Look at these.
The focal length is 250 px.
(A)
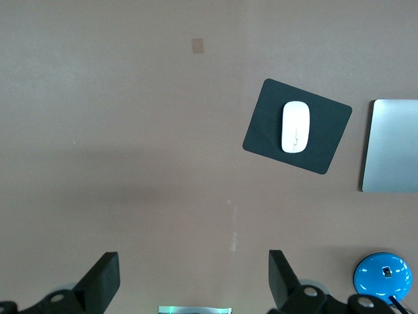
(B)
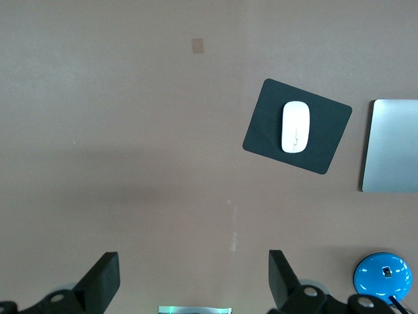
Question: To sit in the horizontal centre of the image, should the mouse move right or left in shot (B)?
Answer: Left

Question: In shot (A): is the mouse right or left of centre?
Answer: Right

